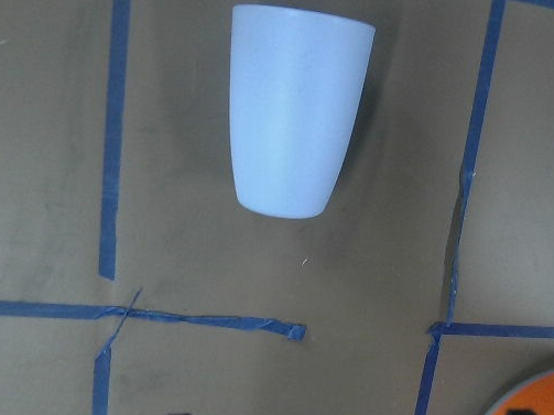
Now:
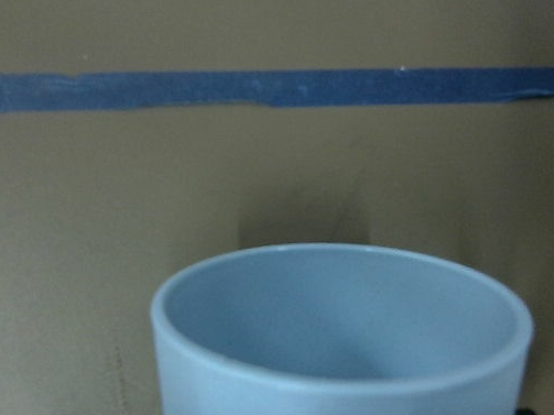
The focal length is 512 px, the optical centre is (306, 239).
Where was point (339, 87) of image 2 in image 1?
out of view
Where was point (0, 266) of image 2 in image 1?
[147, 8]
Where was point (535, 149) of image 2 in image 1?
[406, 5]
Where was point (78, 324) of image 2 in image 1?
[178, 45]
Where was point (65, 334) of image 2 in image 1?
[171, 49]
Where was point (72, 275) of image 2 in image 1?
[179, 20]
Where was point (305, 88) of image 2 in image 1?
out of view
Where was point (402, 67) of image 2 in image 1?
out of view
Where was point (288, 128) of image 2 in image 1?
out of view
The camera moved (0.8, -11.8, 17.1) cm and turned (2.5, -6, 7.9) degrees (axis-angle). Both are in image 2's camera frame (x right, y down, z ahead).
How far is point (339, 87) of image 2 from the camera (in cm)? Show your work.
In image 1: out of view, so can't triangulate
Depth by eye ≈ 14.7 cm
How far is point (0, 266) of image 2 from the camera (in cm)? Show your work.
In image 1: (147, 8)
Lens distortion: small
Without the rotation = (147, 8) rotated by (-2.5, 6, -7.9) degrees = (179, 60)
Parallax in y = 60 − 266 = -206 px
Pixels from centre = 60 − 239 = -179 px
Depth = (focal length × move down − pixels from centre × move ahead) / parallax = (512 × (-11.8) − (-179) × 17.1) / (-206) = (-6041.6 − (-3060.9)) / (-206) = -2980.7 / (-206) = 14.5 cm
